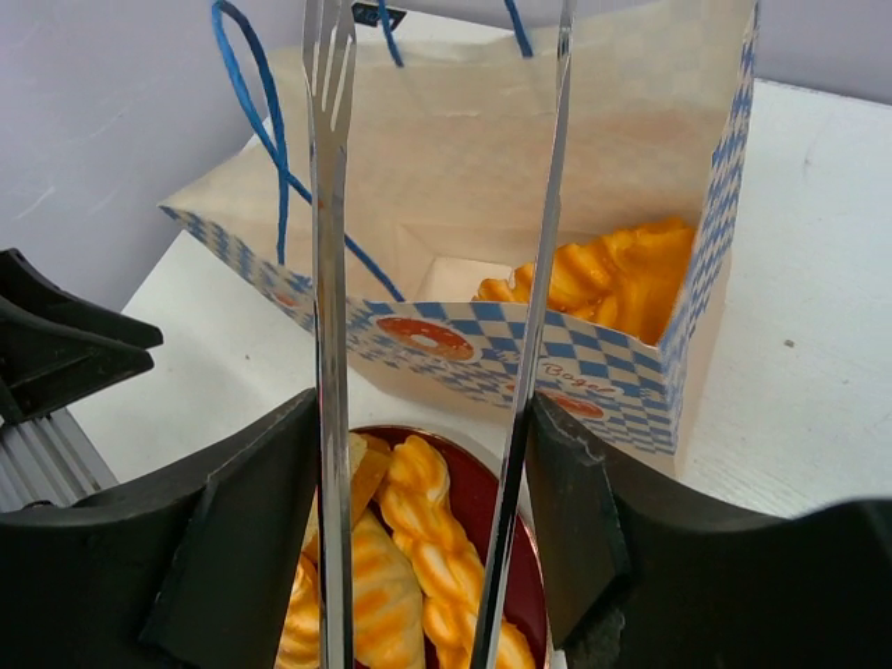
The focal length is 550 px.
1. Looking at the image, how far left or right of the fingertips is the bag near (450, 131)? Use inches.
0.3 to the right
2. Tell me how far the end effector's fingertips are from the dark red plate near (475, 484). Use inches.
13.0
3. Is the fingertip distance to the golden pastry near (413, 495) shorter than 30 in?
yes
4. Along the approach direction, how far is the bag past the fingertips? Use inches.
8.9
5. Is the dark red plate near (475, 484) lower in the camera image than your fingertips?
yes
